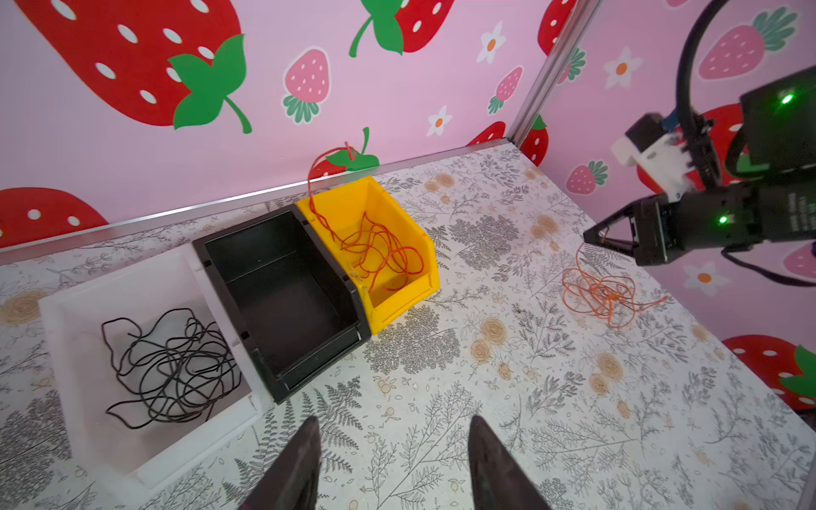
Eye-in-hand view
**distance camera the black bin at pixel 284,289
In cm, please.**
38.3

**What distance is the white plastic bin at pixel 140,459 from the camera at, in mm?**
249

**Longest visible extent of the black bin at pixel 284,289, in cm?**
18.2

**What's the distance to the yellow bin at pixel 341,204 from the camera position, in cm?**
41.0

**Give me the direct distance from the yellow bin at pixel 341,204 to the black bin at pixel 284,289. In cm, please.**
13.5

